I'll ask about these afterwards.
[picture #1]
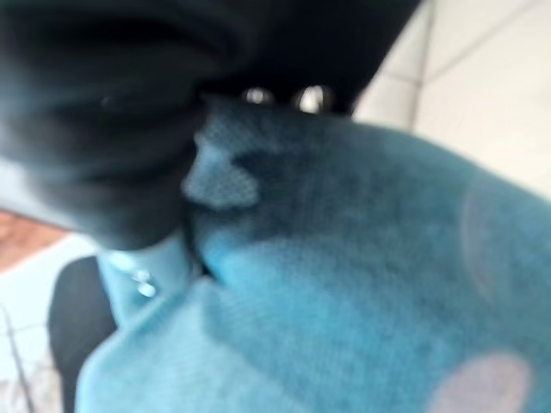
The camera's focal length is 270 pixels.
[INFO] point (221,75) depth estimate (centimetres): 7
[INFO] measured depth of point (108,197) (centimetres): 6
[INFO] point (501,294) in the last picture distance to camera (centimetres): 8
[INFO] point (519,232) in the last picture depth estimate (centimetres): 8
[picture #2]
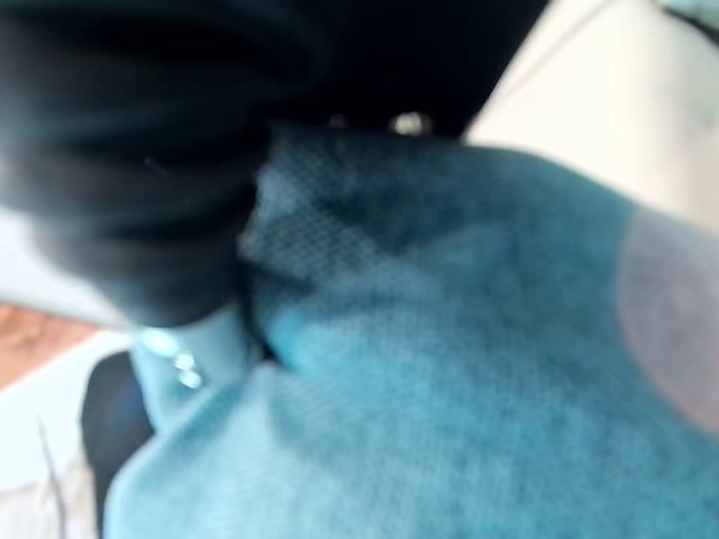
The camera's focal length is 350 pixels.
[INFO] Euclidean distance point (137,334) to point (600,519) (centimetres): 10
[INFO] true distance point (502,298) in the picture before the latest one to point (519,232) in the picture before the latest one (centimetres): 2
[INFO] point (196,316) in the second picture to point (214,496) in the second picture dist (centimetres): 4
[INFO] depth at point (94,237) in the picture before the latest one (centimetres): 7
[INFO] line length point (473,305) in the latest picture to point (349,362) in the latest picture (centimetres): 3
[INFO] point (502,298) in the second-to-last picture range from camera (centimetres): 7
